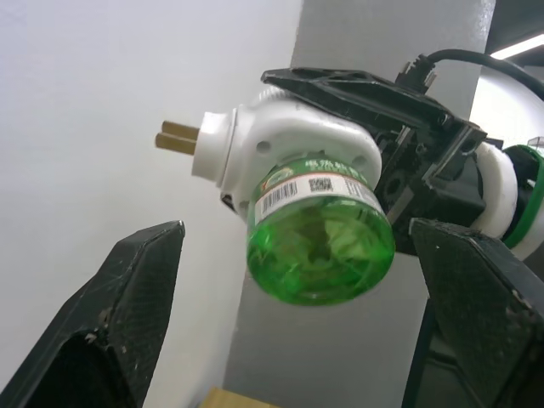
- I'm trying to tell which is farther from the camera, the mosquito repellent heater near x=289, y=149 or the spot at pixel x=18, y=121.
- The spot at pixel x=18, y=121
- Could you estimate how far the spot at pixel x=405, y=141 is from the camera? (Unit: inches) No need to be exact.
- 5 inches
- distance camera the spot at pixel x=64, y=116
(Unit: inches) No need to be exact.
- 9 inches
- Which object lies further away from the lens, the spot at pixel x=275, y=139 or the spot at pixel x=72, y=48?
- The spot at pixel x=72, y=48
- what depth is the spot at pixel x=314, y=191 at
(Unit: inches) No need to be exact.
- 4 inches
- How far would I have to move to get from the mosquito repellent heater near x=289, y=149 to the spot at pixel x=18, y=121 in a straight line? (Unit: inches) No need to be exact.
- 7 inches
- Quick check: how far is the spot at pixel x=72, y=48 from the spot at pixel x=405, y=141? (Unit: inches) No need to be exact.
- 9 inches
